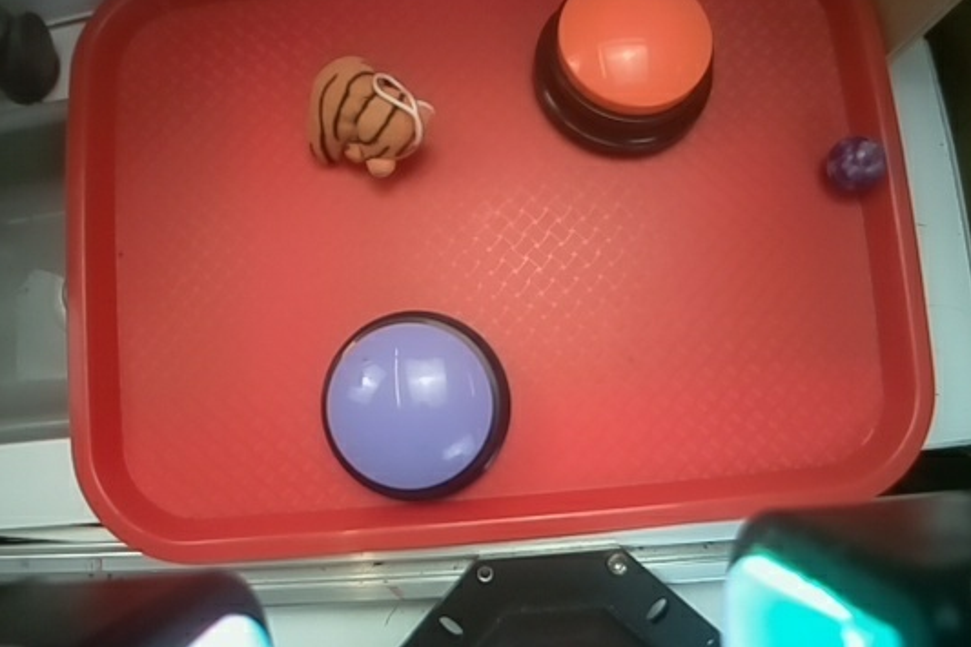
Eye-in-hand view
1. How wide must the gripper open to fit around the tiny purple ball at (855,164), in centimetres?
The tiny purple ball at (855,164): about 2.8 centimetres.
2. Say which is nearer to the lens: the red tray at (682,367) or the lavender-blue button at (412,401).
The lavender-blue button is closer to the camera.
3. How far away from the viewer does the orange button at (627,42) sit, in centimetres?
Its depth is about 25.9 centimetres.
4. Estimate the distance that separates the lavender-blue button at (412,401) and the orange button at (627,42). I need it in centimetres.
Roughly 18.4 centimetres.
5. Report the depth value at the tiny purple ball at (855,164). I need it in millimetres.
278 millimetres.
